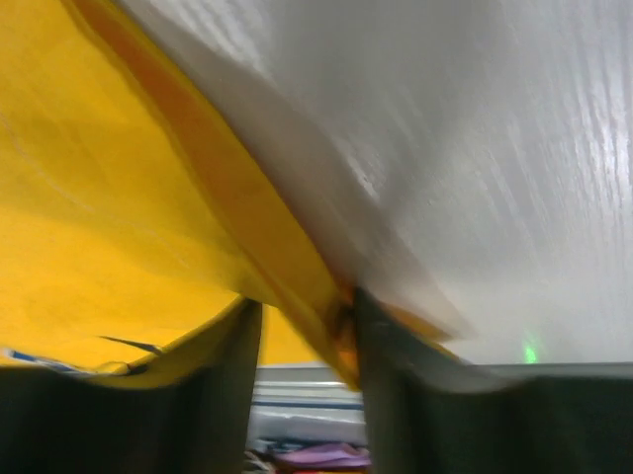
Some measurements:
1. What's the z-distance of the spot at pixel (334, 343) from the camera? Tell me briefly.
It's roughly 14.4 centimeters from the lens.
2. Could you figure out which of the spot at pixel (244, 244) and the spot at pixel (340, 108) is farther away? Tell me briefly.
The spot at pixel (244, 244) lies farther out.
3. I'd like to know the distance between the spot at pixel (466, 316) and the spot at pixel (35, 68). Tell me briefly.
~15.6 centimeters
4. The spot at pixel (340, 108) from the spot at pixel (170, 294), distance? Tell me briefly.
Just about 11.6 centimeters.
